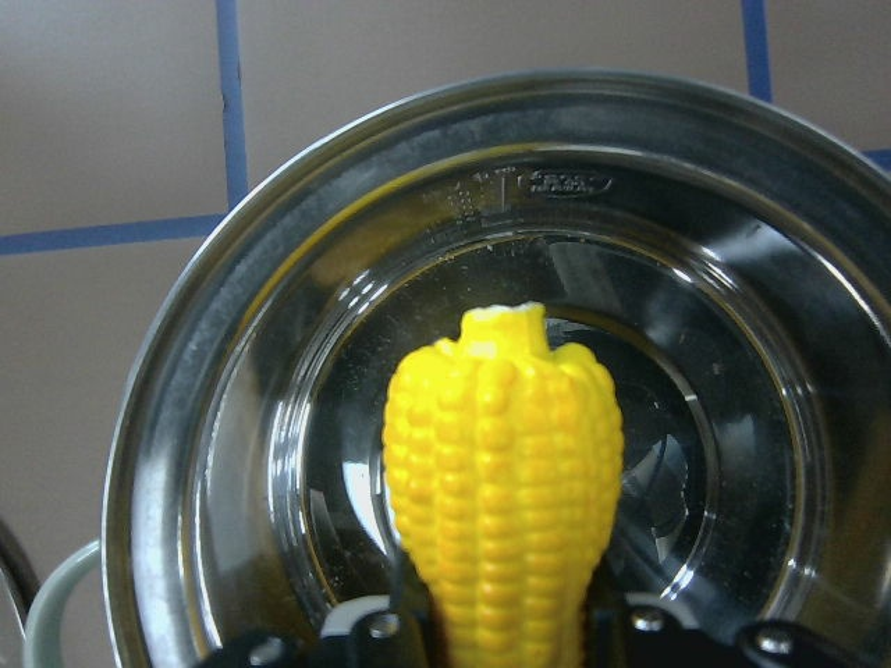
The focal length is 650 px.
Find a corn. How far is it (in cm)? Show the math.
Location: (503, 425)
Endpoints: (389, 485), (618, 485)
Apparent size = 618 - 389 = 229 px
Real size ≈ 5.1 cm
Depth = focal length * real size / apparent size = 650 * 5.1 / 229 = 14.5 cm
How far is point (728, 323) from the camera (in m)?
0.233
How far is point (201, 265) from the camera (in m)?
0.174
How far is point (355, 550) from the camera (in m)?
0.249
